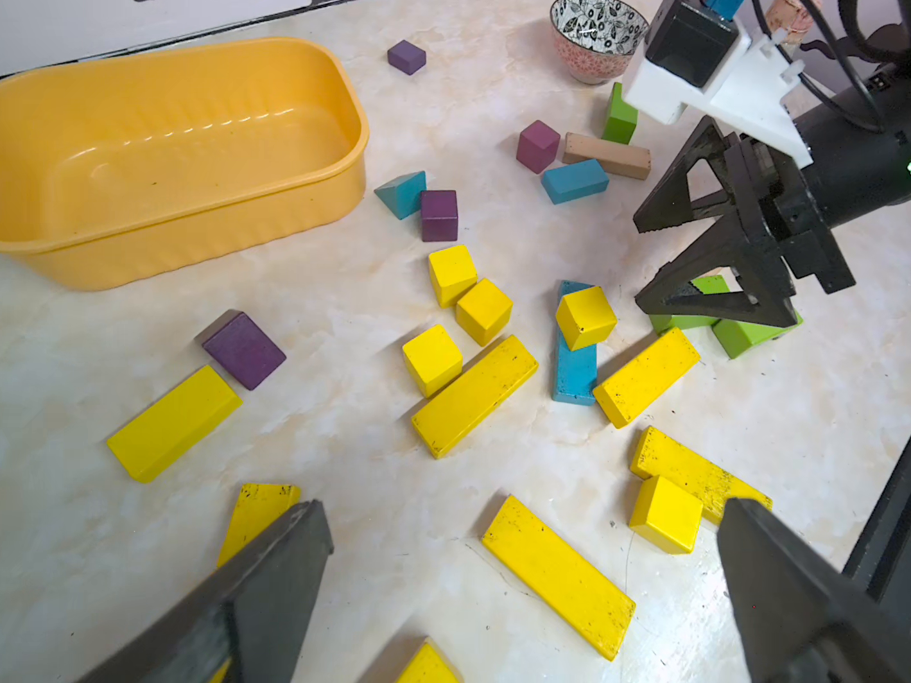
A gripper sweeps horizontally across the image from the right edge to the left edge. Which does it pass first, the yellow cube near (667, 515) or the yellow bar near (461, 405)? -> the yellow cube
If a cloth is pulled across the picture starting from the right edge, which gets covered first: the yellow cube near (667, 515) or the yellow bar? -> the yellow cube
